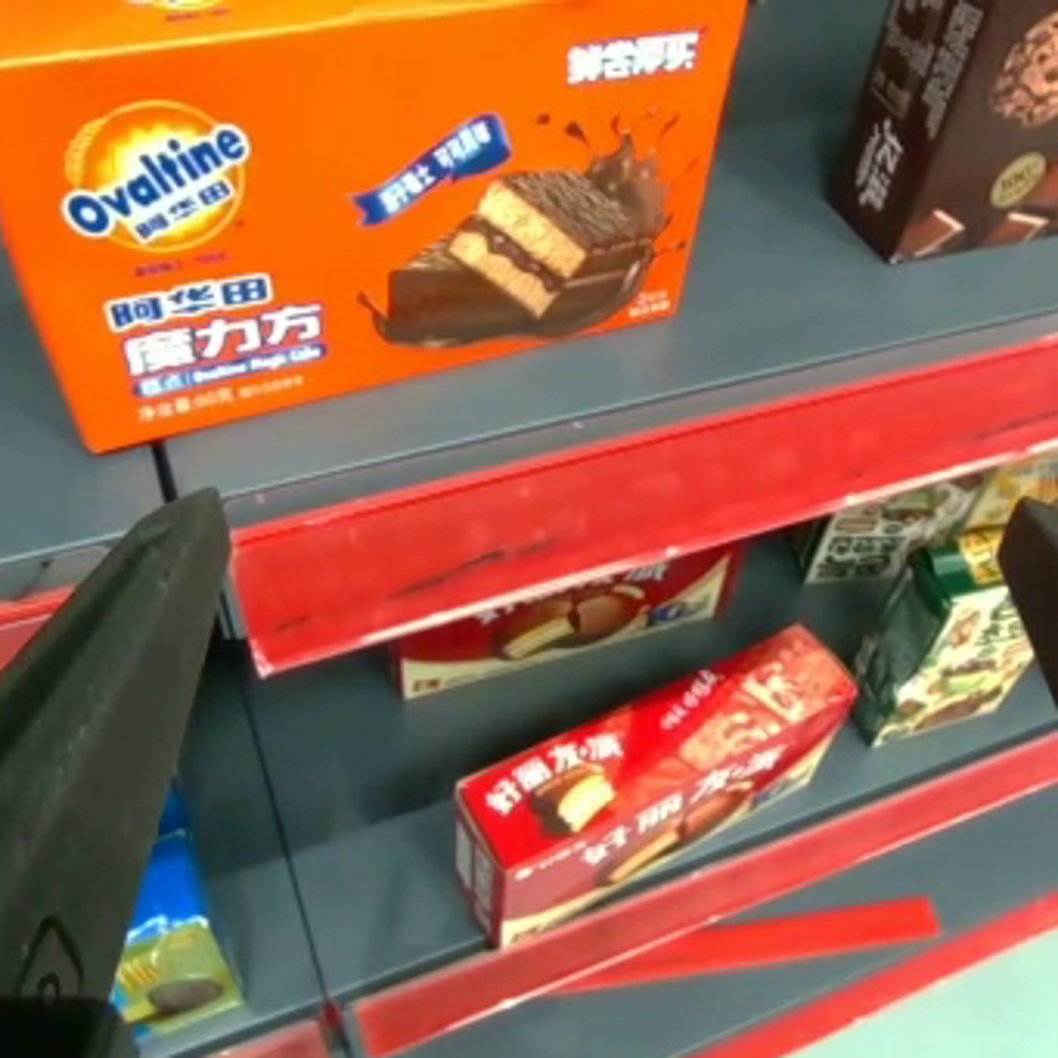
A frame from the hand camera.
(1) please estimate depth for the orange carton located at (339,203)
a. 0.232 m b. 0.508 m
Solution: a. 0.232 m
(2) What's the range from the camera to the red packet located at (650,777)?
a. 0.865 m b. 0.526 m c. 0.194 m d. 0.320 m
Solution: b. 0.526 m
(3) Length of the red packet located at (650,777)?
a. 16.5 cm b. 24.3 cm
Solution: b. 24.3 cm
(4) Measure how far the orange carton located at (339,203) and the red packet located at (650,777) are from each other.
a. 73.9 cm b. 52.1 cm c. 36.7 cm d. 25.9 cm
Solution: c. 36.7 cm
